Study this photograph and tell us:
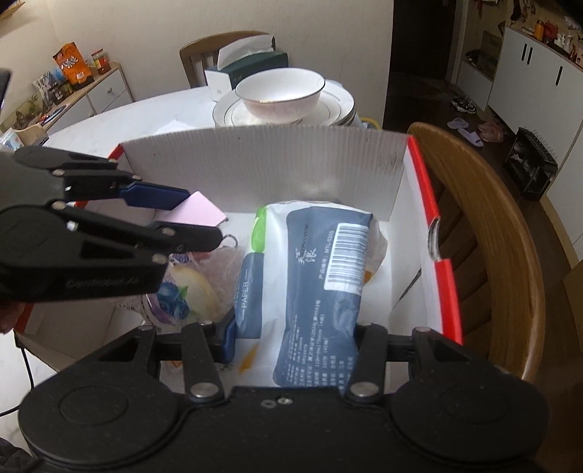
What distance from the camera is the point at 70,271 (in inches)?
3.05

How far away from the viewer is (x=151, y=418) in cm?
4.2

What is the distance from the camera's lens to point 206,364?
6.7 centimetres

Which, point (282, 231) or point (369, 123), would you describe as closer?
point (282, 231)

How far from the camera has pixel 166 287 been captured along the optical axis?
0.179m

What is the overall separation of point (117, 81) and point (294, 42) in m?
0.868

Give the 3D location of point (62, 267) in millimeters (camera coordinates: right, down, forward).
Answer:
(-81, 7, 74)

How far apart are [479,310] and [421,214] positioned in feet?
0.765

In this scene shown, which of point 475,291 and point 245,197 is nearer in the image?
point 245,197

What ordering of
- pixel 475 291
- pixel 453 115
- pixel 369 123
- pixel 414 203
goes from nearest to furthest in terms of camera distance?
pixel 414 203
pixel 475 291
pixel 369 123
pixel 453 115

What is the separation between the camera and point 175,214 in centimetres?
19.3

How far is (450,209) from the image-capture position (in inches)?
14.14

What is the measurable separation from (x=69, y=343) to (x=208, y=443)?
8.77 inches

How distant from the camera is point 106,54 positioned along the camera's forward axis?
864 millimetres

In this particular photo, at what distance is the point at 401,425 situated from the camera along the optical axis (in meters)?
0.042

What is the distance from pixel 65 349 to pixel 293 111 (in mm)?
347

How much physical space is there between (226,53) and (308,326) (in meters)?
0.491

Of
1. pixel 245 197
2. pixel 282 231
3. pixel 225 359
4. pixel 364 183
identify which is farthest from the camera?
pixel 245 197

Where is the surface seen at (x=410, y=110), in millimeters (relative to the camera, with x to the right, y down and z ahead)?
(989, -1093, 1781)

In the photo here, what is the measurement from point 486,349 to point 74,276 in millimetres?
376

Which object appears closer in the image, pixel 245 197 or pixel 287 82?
pixel 245 197

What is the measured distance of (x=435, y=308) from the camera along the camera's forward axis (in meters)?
0.122

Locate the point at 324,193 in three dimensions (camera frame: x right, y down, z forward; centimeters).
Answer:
(3.7, -5.3, 25.5)
